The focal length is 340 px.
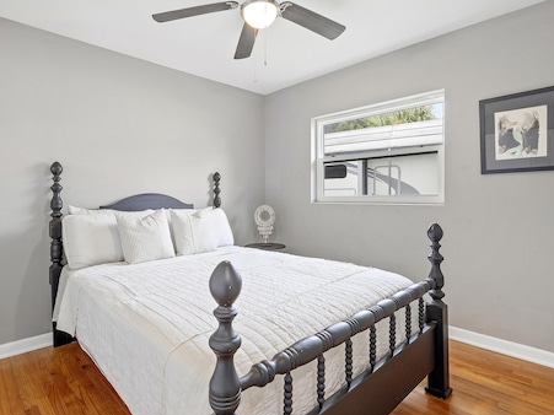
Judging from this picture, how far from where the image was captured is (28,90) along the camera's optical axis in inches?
95.8

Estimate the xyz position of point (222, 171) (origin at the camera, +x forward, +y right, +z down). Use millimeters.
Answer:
(3944, -657, -436)

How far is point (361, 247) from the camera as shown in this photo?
3.49 m

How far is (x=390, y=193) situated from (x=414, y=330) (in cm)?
162

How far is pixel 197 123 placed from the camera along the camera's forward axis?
12.0 feet

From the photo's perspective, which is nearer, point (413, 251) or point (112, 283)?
point (112, 283)

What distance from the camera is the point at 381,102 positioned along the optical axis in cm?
331

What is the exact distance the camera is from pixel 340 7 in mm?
2397

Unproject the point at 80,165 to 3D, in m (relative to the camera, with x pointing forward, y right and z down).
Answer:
(2.73, -1.69, -0.37)

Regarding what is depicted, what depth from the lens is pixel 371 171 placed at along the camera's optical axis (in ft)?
11.7

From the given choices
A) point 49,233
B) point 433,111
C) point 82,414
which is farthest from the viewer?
point 433,111

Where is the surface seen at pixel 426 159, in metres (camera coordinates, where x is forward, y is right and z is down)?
(3.16, 1.33, -0.44)

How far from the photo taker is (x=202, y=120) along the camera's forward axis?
3.71 m

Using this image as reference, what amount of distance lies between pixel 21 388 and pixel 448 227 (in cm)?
328

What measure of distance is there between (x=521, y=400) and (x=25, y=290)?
3.40 m

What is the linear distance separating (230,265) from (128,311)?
0.96m

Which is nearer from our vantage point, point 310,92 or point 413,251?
point 413,251

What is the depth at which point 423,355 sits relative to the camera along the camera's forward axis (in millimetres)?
1979

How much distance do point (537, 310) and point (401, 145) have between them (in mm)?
1637

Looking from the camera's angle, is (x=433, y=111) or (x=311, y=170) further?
(x=311, y=170)

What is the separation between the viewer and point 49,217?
2568mm

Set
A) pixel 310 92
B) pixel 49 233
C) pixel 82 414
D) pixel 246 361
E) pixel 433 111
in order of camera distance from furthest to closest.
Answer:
1. pixel 310 92
2. pixel 433 111
3. pixel 49 233
4. pixel 82 414
5. pixel 246 361

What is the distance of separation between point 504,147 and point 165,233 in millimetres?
2709
